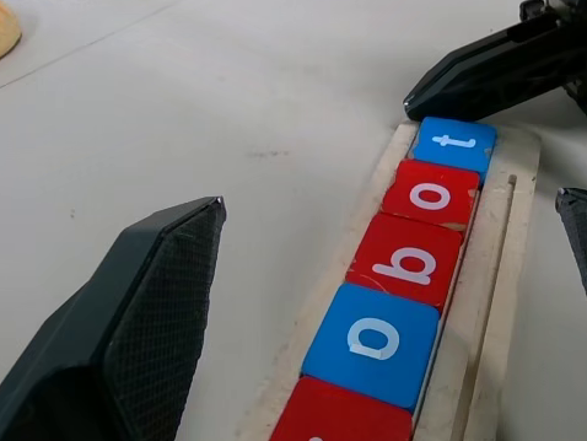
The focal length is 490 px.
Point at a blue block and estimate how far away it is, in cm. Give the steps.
Location: (381, 367)
Opposite edges: (322, 324), (427, 361)
Size in pixels = sqrt((427 - 322)**2 + (361 - 324)**2) = 111 px
Real size ~ 2.7 cm
Distance = focal length * real size / size in pixels = 490 * 2.7 / 111 = 11.9 cm
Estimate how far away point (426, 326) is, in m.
0.12
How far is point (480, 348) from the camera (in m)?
0.12
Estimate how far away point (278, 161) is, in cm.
19.0
